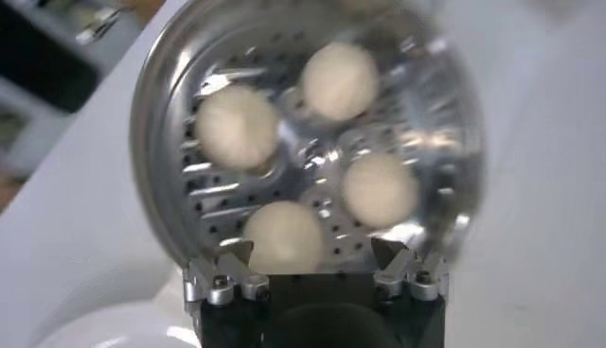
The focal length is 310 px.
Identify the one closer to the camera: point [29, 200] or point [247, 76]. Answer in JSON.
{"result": "point [247, 76]"}
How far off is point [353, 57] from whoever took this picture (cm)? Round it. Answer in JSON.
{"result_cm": 29}
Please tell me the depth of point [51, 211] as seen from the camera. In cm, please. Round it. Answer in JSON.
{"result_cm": 39}
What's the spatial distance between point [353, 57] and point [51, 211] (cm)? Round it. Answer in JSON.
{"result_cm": 41}
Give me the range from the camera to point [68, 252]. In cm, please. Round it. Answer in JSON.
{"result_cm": 39}
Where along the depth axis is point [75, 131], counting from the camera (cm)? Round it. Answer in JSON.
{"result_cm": 41}
